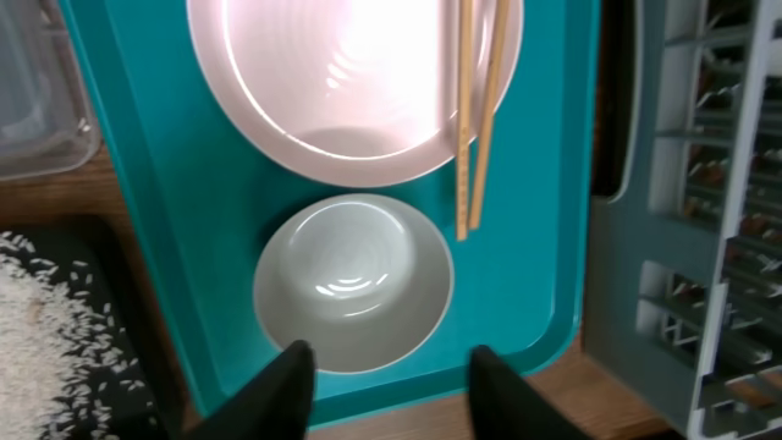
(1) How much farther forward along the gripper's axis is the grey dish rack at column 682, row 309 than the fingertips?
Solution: 14 centimetres
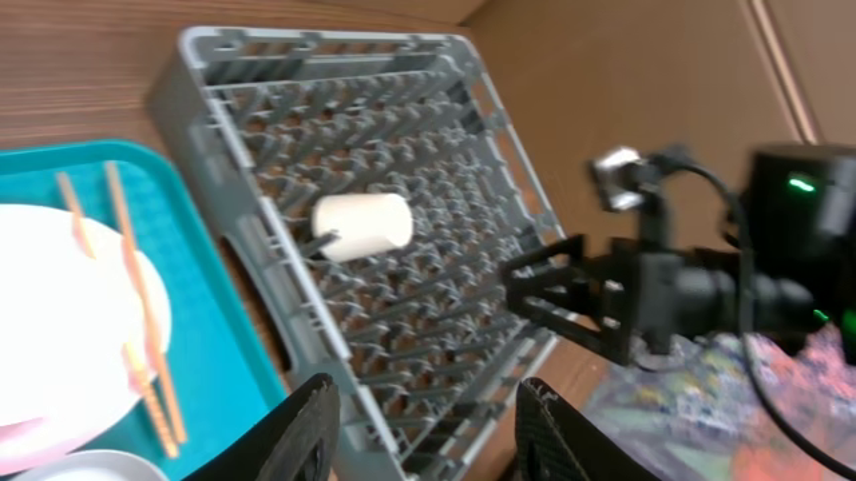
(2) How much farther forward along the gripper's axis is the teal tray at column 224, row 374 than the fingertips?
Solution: 24 centimetres
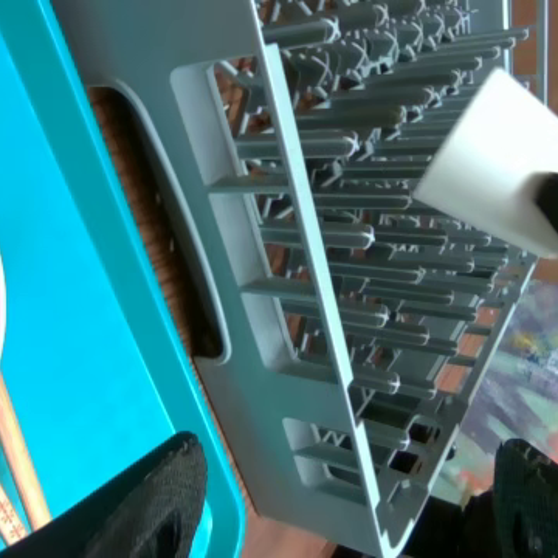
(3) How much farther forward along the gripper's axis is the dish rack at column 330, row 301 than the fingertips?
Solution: 13 centimetres
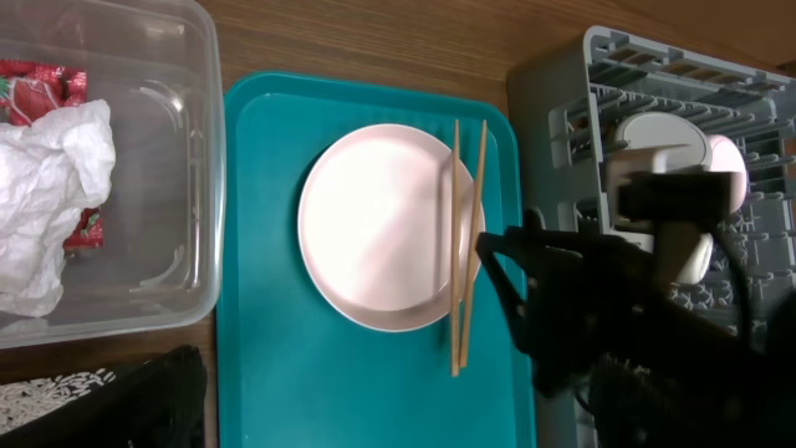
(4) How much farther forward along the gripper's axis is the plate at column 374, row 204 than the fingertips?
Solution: 27 centimetres
